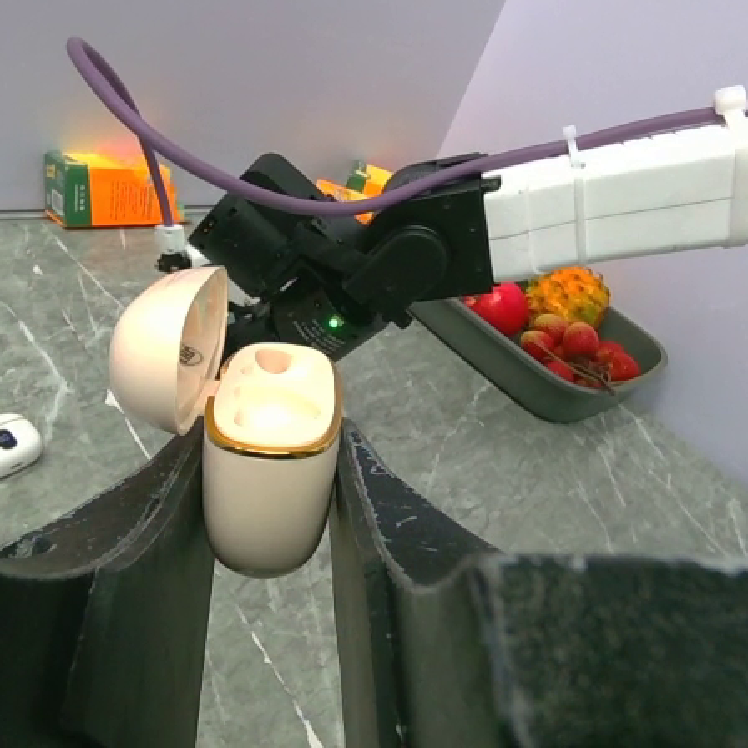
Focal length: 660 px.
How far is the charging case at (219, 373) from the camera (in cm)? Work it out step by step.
Physical size ≈ 5.4 cm
Edges: (159, 279), (321, 532)
Apparent size = √((321 - 159)² + (532 - 279)²) = 300 px
Depth = focal length · physical size / apparent size = 660 · 5.4 / 300 = 11.9 cm
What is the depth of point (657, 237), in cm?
31.7
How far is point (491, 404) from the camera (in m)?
0.706
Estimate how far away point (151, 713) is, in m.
0.077
